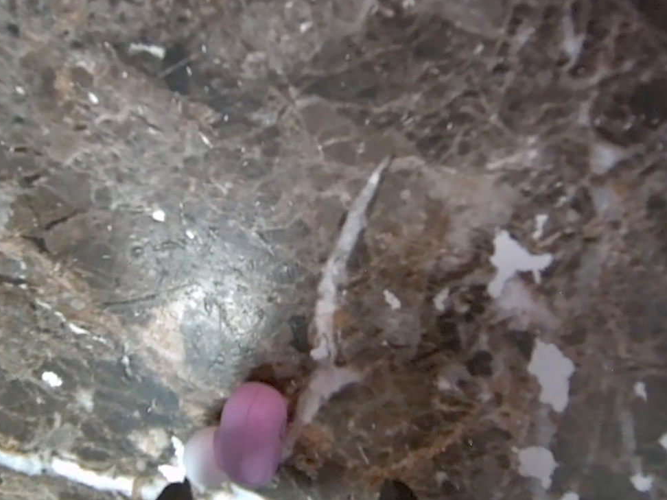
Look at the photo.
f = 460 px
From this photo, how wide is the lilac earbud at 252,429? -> Somewhere near 0.014 meters.
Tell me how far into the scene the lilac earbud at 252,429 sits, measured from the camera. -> It's about 0.100 meters away.
